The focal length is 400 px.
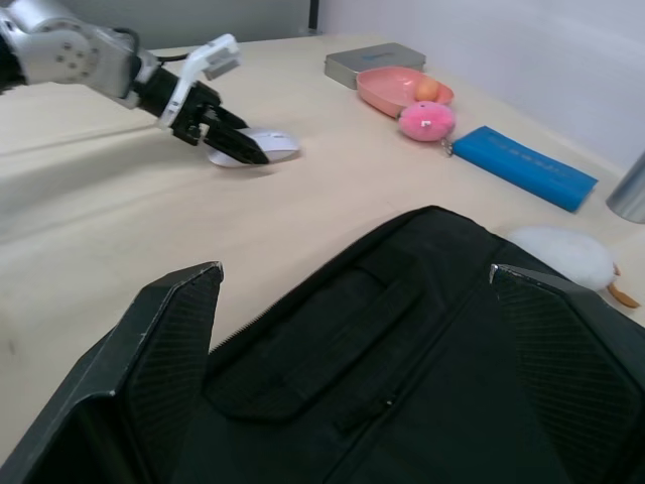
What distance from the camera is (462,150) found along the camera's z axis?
0.54m

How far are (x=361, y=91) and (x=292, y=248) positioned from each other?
1.169 feet

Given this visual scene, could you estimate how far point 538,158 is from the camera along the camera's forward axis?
0.53 meters

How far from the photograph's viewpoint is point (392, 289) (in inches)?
11.58

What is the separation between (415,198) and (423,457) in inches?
11.56

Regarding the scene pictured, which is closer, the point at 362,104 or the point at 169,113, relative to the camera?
the point at 169,113

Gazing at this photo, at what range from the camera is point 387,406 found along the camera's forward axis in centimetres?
22.6

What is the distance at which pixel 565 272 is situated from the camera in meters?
0.38

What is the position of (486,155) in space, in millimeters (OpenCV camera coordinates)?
(217, -108, 526)

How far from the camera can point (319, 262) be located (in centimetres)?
35.0

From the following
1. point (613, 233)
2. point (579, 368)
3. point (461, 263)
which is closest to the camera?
point (579, 368)

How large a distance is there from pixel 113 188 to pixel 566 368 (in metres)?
0.39

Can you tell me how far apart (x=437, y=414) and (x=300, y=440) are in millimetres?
79

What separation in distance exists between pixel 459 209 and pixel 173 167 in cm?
31.0

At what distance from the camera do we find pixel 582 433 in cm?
6.7

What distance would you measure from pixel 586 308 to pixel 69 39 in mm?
401

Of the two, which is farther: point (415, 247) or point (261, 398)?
point (415, 247)

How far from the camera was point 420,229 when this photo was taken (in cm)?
35.3

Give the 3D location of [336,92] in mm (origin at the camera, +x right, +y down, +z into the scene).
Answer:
(21, -231, 634)

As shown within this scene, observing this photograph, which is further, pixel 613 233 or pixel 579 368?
pixel 613 233

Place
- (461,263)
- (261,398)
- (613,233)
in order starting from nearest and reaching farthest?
(261,398)
(461,263)
(613,233)

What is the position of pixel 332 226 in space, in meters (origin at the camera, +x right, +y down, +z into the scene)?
(0.009, -0.011, 0.387)

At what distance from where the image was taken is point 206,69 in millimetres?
392
